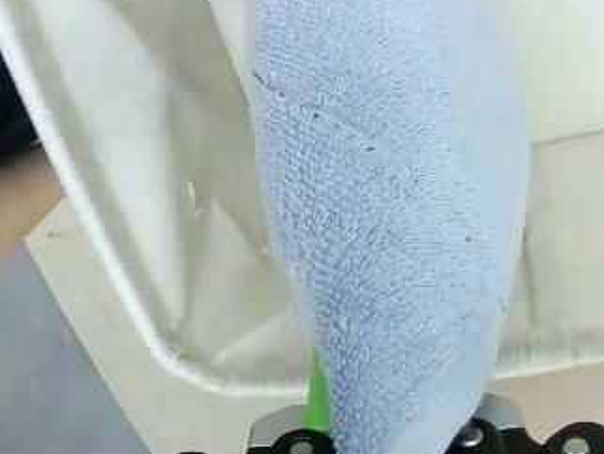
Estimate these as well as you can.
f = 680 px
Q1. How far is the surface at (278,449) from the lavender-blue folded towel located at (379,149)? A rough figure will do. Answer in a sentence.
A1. The actual distance between the surface at (278,449) and the lavender-blue folded towel located at (379,149) is close to 55 millimeters.

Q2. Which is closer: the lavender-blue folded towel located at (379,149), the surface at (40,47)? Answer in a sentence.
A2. Between the lavender-blue folded towel located at (379,149) and the surface at (40,47), the lens is nearest to the lavender-blue folded towel located at (379,149).

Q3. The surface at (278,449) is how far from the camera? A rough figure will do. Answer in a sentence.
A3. The surface at (278,449) has a depth from the camera of 108 millimeters.

